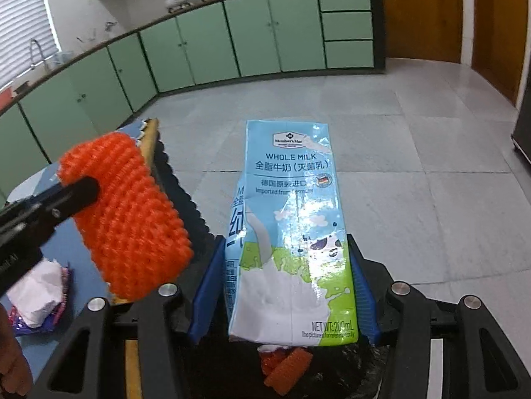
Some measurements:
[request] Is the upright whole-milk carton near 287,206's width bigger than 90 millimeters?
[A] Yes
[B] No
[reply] [B] No
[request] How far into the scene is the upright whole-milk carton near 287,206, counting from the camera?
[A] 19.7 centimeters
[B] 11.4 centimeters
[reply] [B] 11.4 centimeters
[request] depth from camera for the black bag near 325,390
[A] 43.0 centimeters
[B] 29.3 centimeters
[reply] [B] 29.3 centimeters
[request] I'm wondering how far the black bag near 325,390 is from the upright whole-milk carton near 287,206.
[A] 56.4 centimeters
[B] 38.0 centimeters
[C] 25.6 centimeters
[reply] [B] 38.0 centimeters
